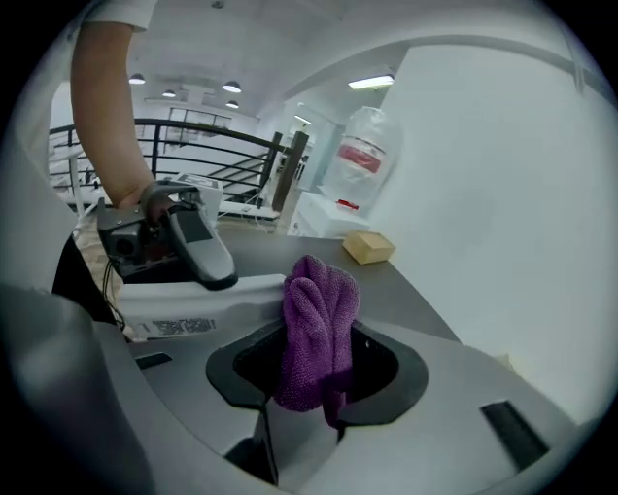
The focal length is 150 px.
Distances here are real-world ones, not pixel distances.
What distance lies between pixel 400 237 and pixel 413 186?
240 mm

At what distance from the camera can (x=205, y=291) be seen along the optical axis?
3.11 inches

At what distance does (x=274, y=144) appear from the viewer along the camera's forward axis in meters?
1.529

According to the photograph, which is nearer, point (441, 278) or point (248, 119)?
point (441, 278)

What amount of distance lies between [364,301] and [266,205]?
6.993 ft

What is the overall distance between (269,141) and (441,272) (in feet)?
6.475

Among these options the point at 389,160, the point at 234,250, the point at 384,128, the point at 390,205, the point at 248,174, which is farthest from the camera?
the point at 248,174

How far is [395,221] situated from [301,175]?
4000 mm

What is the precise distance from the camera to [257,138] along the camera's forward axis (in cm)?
140.2

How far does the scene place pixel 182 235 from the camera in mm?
88

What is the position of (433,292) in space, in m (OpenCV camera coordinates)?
(0.494, 0.181, 0.461)

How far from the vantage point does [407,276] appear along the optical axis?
563 millimetres

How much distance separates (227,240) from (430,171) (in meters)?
0.790

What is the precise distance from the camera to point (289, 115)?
9.320ft

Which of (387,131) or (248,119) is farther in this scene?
(248,119)

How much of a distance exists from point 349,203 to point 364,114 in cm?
39.2

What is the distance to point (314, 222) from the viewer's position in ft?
2.105

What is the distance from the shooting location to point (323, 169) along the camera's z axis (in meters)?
3.771

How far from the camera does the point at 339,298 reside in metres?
0.094

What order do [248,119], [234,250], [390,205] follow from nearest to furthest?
[234,250]
[390,205]
[248,119]

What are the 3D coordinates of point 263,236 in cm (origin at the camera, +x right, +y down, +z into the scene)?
(-13.7, -3.2, 43.5)

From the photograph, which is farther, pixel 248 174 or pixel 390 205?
pixel 248 174

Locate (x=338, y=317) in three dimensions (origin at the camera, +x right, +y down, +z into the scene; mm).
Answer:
(18, 43, 84)
